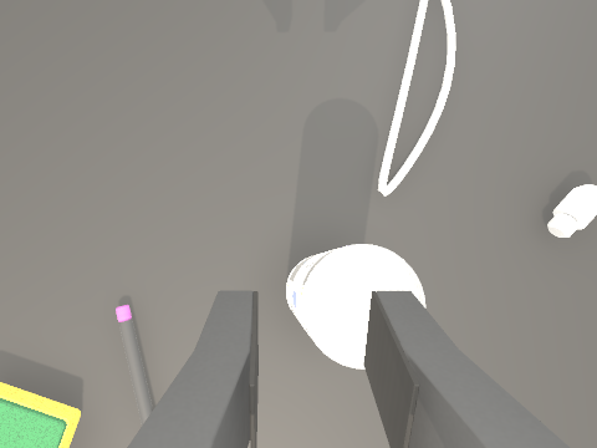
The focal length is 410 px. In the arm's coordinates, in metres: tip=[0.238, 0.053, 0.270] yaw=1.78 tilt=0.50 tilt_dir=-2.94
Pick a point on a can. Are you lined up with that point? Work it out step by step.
Can: at (345, 296)
Where the gripper would land: (277, 287)
Offset right in the image ≈ 0.024 m
Offset up in the image ≈ 0.001 m
Image right, in the arm's axes = (cos(yaw), sin(yaw)) = (cos(1.78), sin(1.78)) = (-0.208, 0.978)
Image up, in the arm's axes = (-sin(yaw), cos(yaw)) = (-0.978, -0.208)
Move = offset right × image right + offset up × image up = 0.024 × (-0.208, 0.978) + 0.001 × (-0.978, -0.208) = (-0.006, 0.023) m
Goal = tip + move = (0.238, 0.053) + (-0.006, 0.023) = (0.232, 0.076) m
Distance to move = √((-0.006)² + 0.023²) = 0.024 m
Lined up (within 0.02 m)? 0.024 ≥ 0.02, so no
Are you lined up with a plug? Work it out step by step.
Plug: at (576, 210)
Where the gripper would land: (277, 287)
Offset right in the image ≈ 0.211 m
Offset up in the image ≈ 0.054 m
Image right, in the arm's axes = (cos(yaw), sin(yaw)) = (cos(1.78), sin(1.78)) = (-0.208, 0.978)
Image up, in the arm's axes = (-sin(yaw), cos(yaw)) = (-0.978, -0.208)
Move = offset right × image right + offset up × image up = 0.211 × (-0.208, 0.978) + 0.054 × (-0.978, -0.208) = (-0.097, 0.195) m
Goal = tip + move = (0.238, 0.053) + (-0.097, 0.195) = (0.141, 0.248) m
Distance to move = √((-0.097)² + 0.195²) = 0.218 m
Lined up (within 0.02 m)? 0.218 ≥ 0.02, so no
